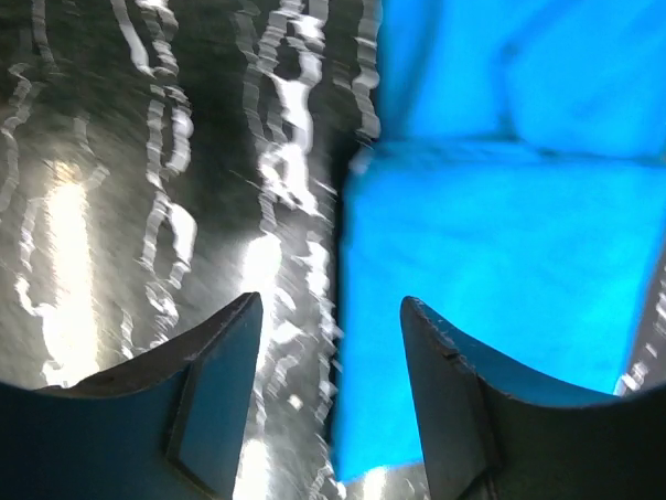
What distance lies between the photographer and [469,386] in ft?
0.259

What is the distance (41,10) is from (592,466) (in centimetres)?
21.3

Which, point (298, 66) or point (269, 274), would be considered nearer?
point (298, 66)

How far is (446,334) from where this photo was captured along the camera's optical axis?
0.106 metres

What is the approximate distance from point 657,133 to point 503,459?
0.992 ft

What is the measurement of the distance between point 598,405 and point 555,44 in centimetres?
24.1

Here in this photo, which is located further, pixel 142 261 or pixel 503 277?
pixel 503 277

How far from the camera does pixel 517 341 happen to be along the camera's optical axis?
0.289 metres

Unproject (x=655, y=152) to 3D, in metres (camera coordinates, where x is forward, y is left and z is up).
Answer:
(0.281, -0.214, 0.064)

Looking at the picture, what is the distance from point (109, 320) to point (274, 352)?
0.085 m

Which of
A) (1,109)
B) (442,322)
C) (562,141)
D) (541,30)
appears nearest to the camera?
(442,322)

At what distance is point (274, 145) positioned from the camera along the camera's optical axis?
0.673 ft

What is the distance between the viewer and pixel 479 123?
22.6 cm

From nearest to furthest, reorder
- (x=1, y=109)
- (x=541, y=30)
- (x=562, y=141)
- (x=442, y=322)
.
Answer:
(x=442, y=322)
(x=1, y=109)
(x=541, y=30)
(x=562, y=141)

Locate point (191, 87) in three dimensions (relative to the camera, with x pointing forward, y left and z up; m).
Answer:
(0.186, 0.061, 0.070)

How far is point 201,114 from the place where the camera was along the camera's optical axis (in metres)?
0.190

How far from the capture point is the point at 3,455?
0.040 metres

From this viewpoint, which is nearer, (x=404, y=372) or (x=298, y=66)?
(x=298, y=66)

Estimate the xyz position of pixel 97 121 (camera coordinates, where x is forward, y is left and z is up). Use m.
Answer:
(0.178, 0.098, 0.053)

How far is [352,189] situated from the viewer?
0.209 meters

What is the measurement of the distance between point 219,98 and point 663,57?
0.264 metres

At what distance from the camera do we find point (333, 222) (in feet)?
0.746

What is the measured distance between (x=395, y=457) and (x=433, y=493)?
18.2cm
